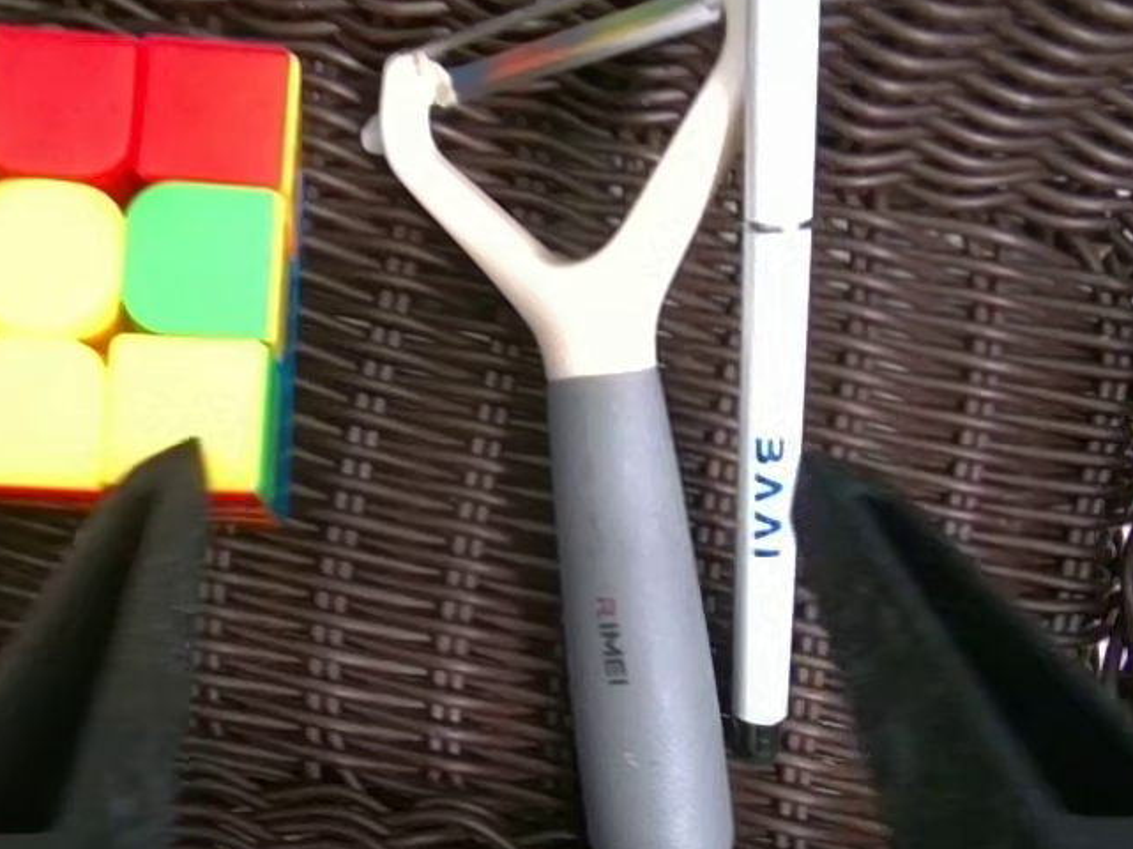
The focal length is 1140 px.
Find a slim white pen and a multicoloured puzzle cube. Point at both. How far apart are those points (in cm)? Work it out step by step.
Slim white pen: pixel (775, 322), depth ≈ 16.6 cm
Multicoloured puzzle cube: pixel (39, 259), depth ≈ 13.4 cm
Gap across the image ≈ 9.7 cm
Depth gap = 16.6 − 13.4 = 3.2 cm
Straight-line distance = √(gap across the image² + depth gap²) = √(9.7² + 3.2²) = 10.2 cm
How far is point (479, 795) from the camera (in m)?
0.198
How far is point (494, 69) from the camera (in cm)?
18.6
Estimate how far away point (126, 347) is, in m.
0.134
